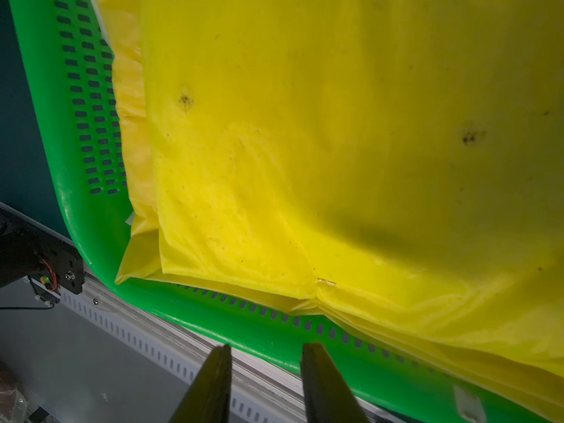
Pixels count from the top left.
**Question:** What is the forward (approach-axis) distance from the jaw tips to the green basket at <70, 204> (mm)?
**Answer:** About 108 mm, forward only.

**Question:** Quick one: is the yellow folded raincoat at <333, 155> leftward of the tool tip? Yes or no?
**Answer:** no

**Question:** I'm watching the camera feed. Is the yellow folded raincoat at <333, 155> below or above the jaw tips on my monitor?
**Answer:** In the picture, the yellow folded raincoat at <333, 155> is above the jaw tips.

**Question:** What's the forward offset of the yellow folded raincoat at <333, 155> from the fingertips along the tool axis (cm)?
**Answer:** Close to 5.1 cm.

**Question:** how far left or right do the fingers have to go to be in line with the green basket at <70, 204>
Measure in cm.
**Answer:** It comes to 14.0 cm to the left.

